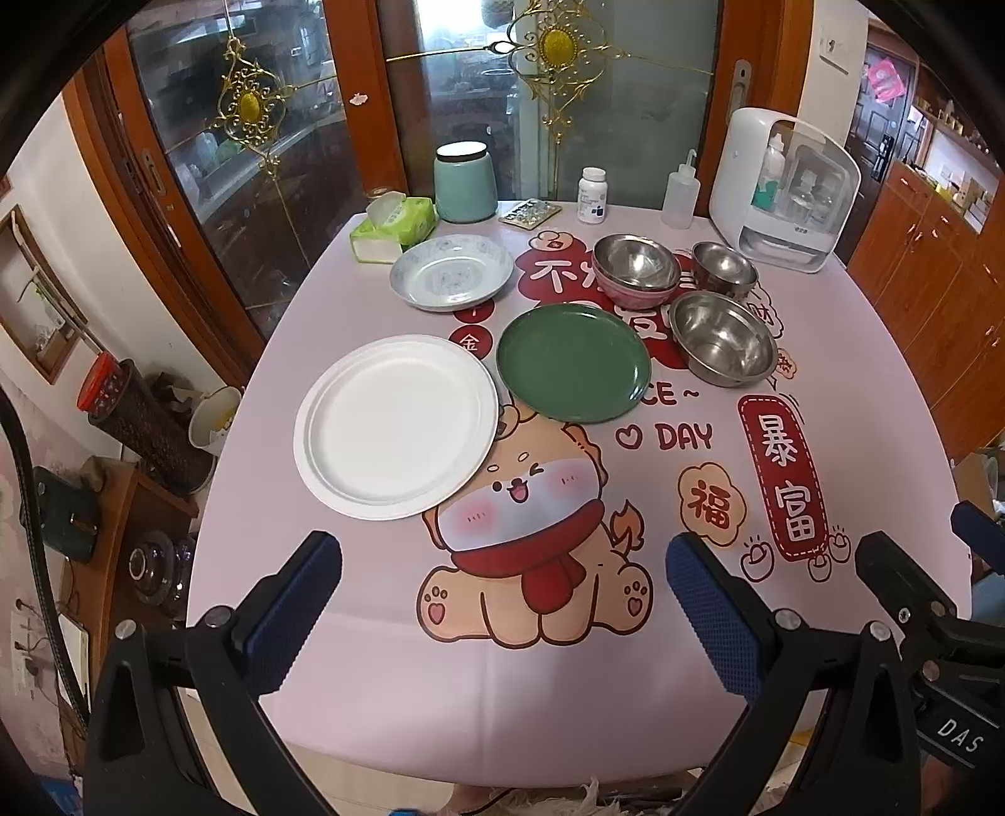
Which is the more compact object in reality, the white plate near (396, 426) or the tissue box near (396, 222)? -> The tissue box.
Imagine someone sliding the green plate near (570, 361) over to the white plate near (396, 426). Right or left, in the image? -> Left.
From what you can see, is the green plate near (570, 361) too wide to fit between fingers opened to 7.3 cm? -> Yes.
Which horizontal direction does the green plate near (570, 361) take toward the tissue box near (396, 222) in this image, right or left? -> Left.
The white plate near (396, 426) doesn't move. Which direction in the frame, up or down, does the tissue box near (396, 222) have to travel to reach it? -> Down.
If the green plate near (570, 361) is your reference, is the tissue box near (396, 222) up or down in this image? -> Up.
